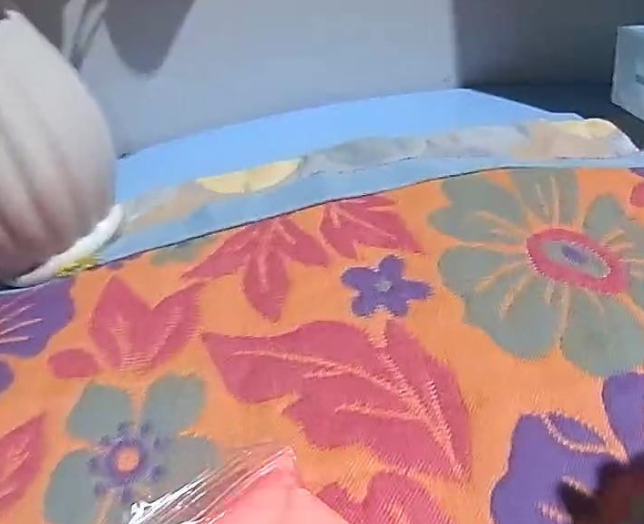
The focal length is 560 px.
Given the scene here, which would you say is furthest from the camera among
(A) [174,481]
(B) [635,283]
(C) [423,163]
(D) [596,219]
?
(C) [423,163]

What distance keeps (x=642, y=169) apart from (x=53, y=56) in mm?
261

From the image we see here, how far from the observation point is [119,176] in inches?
12.76

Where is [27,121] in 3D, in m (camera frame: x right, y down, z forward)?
(-0.114, -0.064, 0.202)

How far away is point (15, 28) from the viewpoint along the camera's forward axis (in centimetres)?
20.1

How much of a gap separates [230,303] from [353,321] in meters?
0.046

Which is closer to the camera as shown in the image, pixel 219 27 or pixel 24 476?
pixel 24 476

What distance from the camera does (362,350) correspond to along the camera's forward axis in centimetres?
17.0

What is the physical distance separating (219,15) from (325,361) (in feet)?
0.798

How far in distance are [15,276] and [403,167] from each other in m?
0.185

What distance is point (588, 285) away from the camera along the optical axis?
0.584 ft

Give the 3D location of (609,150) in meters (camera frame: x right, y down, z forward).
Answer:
(0.147, -0.066, 0.262)

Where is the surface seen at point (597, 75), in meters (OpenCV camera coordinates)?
(0.195, -0.145, 0.356)

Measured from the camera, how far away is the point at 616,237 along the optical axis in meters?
0.195

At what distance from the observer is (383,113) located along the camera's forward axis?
0.333 m

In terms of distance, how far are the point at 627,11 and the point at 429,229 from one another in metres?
0.273

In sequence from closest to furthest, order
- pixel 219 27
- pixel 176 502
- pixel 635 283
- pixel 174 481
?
pixel 176 502
pixel 174 481
pixel 635 283
pixel 219 27

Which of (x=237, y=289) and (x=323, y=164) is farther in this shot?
(x=323, y=164)

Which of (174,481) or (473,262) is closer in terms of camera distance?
(174,481)

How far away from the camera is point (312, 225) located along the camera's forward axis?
0.731 feet

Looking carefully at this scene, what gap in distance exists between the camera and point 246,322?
188 millimetres

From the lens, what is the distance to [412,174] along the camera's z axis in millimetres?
243
